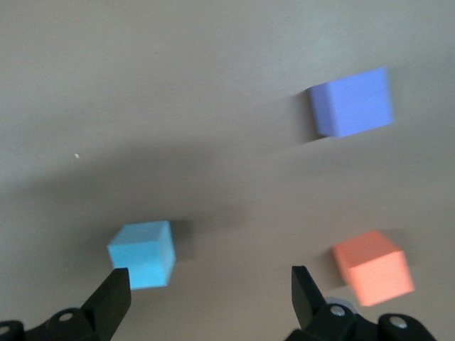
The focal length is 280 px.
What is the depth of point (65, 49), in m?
0.319
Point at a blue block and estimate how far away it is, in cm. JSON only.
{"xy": [143, 252], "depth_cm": 31.6}
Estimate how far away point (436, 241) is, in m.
0.390
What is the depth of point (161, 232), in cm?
33.6
